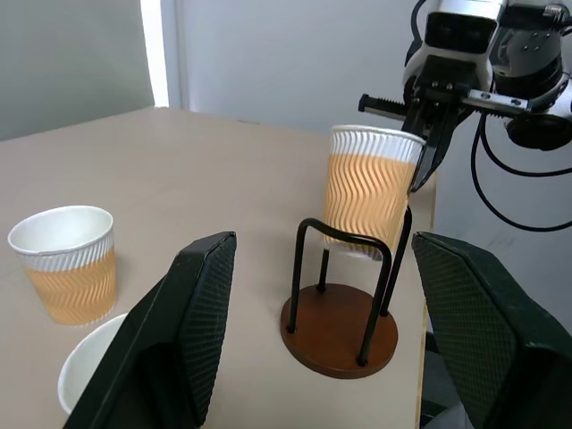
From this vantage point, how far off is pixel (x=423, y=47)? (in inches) Approximately 10.1 inches
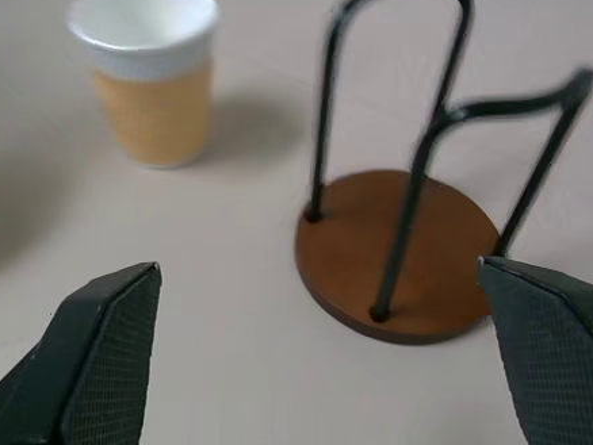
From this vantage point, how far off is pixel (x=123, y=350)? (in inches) Approximately 3.1 inches
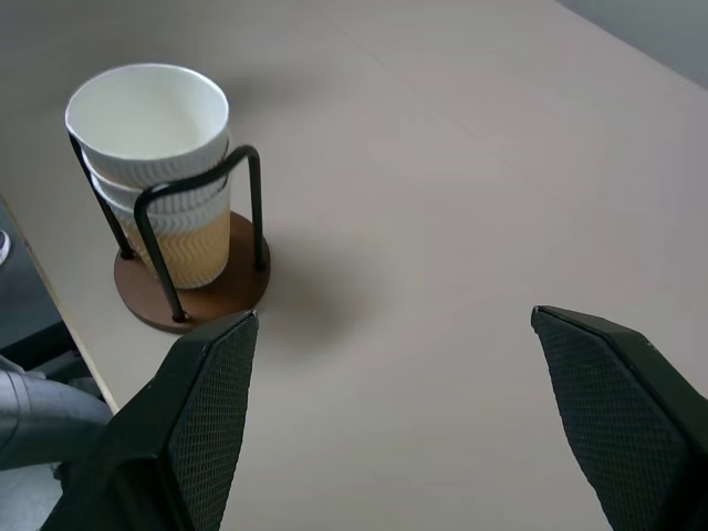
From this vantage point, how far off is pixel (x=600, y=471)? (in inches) Approximately 3.1 inches
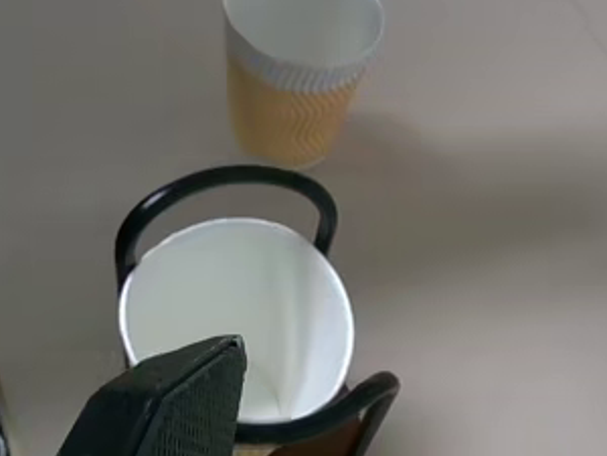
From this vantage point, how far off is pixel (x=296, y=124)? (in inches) Approximately 14.3 inches
